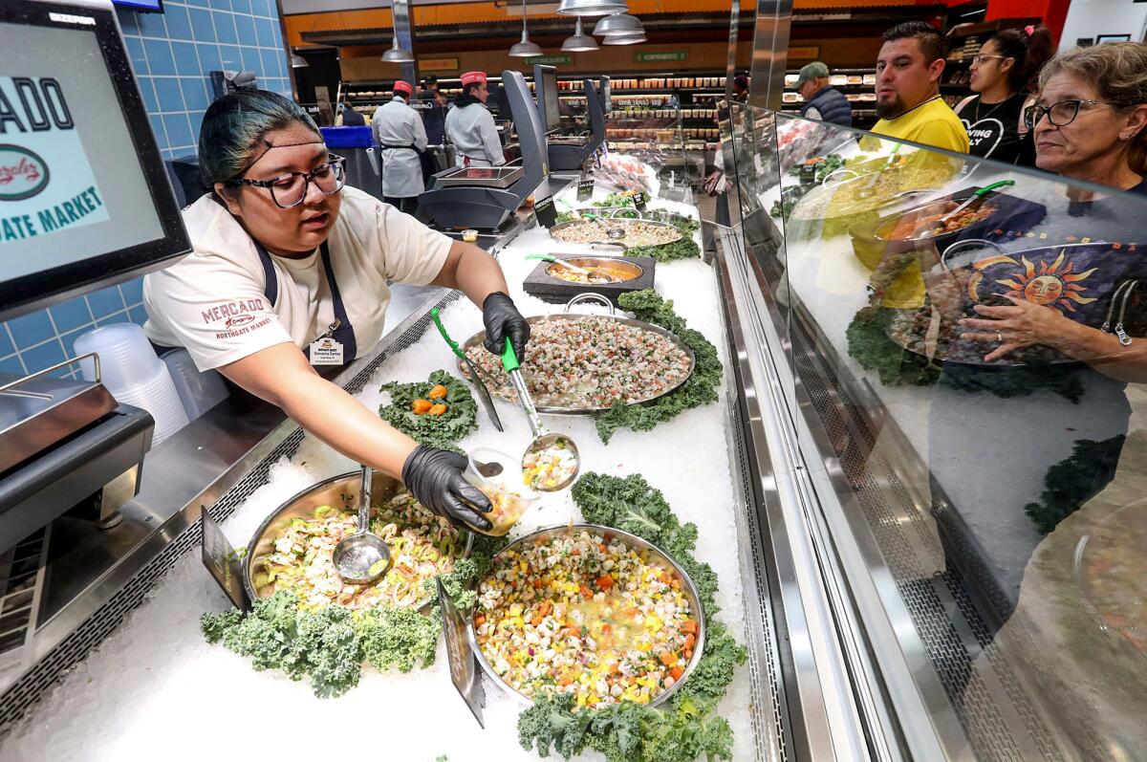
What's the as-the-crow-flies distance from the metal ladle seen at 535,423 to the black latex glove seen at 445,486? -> 34.5 centimetres
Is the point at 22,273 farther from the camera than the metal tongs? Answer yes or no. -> no
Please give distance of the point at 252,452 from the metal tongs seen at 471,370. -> 45.7 centimetres
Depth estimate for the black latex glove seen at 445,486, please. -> 100.2 centimetres
